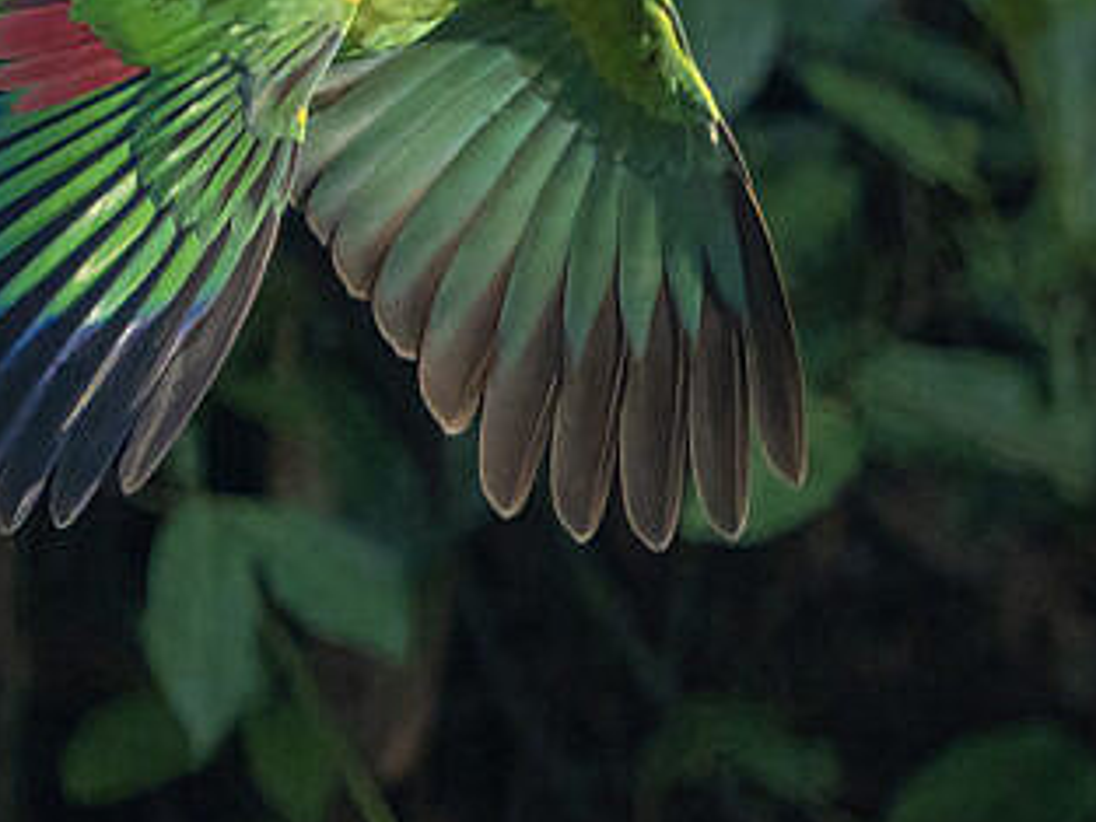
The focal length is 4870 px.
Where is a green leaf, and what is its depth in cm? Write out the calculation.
Pixel: (204, 620)
Edge pixels: (201, 498), (208, 753)
Size in pixels = sqrt((208 - 201)**2 + (753 - 498)**2) = 255 px
Real size ~ 9.0 cm
Distance = focal length * real size / size in pixels = 4870 * 9.0 / 255 = 171.9 cm
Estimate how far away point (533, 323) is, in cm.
105.2
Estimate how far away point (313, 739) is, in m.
1.958
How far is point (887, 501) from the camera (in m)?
2.217
